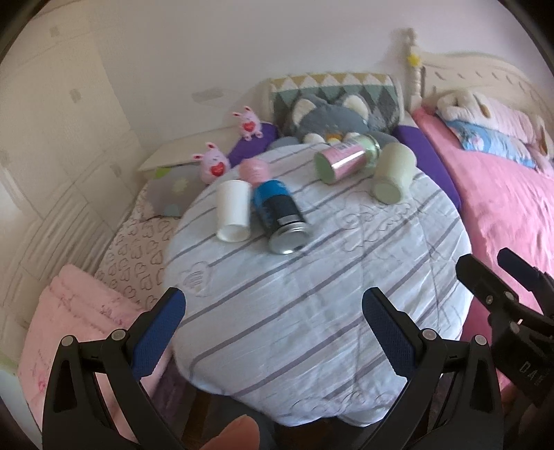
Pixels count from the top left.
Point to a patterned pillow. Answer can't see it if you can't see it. (332, 87)
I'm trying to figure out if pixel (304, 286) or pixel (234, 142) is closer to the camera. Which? Pixel (304, 286).
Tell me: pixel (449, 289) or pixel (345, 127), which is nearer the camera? Pixel (449, 289).
